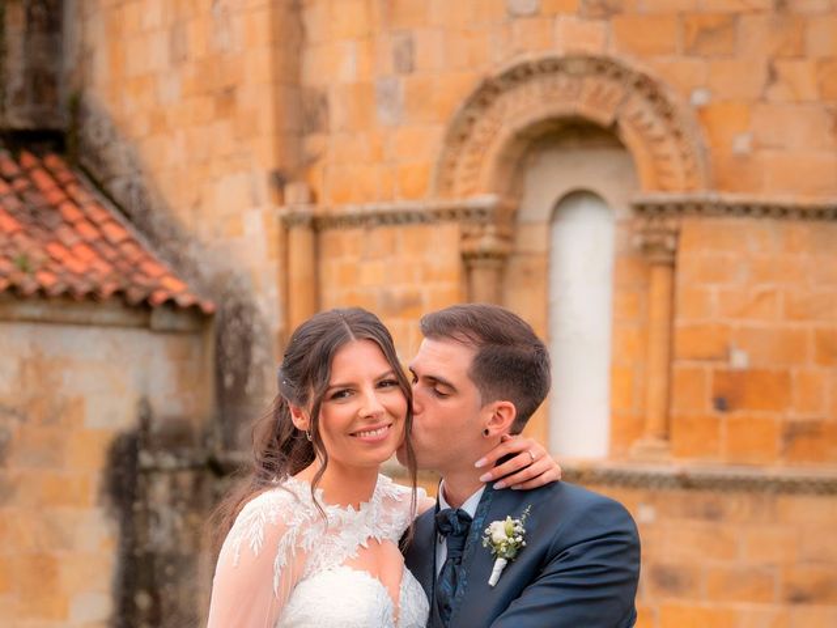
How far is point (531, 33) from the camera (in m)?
11.109
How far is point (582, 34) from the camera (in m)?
10.977
